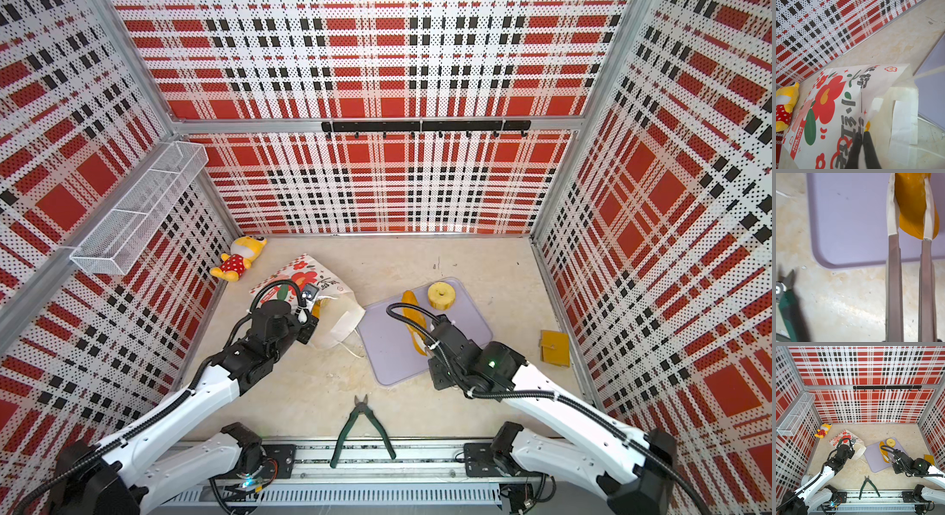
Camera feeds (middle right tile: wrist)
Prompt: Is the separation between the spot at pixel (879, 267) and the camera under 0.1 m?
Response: No.

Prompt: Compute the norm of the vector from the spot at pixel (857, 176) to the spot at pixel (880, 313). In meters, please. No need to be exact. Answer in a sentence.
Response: The direct distance between the spot at pixel (857, 176) and the spot at pixel (880, 313) works out to 0.20 m.

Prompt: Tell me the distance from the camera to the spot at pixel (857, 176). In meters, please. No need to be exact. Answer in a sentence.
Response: The distance between the camera and the spot at pixel (857, 176) comes out to 0.26 m.

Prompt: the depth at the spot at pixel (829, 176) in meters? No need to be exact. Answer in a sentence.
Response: From where the picture was taken, the spot at pixel (829, 176) is about 0.27 m away.

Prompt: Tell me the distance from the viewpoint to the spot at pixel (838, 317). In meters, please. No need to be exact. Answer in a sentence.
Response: The camera is separated from the spot at pixel (838, 317) by 0.27 m.

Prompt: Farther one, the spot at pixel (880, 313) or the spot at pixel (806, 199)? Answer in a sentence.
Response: Given the spot at pixel (880, 313) and the spot at pixel (806, 199), the farther one from the lens is the spot at pixel (806, 199).

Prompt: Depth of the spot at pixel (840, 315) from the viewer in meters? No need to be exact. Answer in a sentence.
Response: The distance from the camera to the spot at pixel (840, 315) is 0.26 m.

